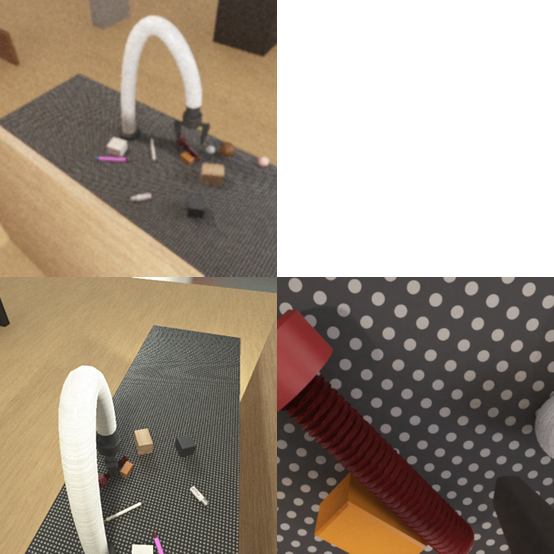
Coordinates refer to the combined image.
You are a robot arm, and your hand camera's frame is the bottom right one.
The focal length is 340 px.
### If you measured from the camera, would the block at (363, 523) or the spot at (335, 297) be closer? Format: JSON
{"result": "spot at (335, 297)"}

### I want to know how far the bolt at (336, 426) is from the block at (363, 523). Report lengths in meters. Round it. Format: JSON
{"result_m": 0.05}

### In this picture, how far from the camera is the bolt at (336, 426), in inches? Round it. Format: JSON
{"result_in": 5}

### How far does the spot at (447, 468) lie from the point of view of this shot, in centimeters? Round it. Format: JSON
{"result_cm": 17}

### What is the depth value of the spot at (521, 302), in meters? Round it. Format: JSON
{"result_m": 0.13}

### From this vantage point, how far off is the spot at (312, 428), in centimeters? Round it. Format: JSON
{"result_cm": 12}

